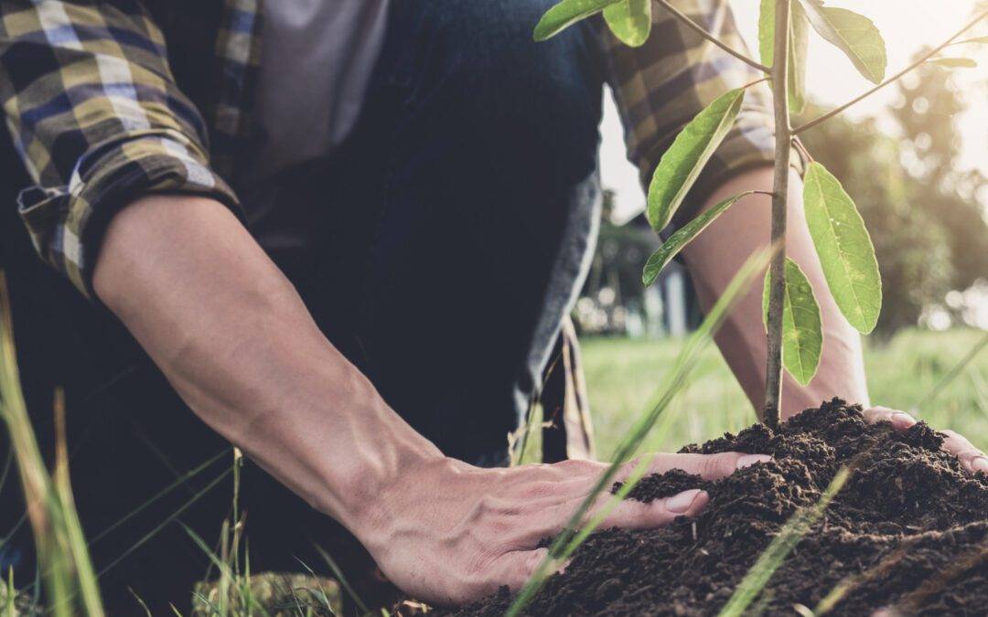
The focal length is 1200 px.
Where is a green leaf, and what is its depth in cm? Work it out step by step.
Position in the image: (843, 247)
Edge pixels: (813, 162), (871, 330)
Apparent span = sqrt((871 - 813)^2 + (330 - 162)^2) = 178 px
Physical span: about 8.5 cm
Depth = focal length * physical span / apparent span = 1200 * 8.5 / 178 = 57.3 cm
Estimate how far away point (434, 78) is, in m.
0.861
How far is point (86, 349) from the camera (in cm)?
83.9
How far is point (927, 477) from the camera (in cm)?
57.6
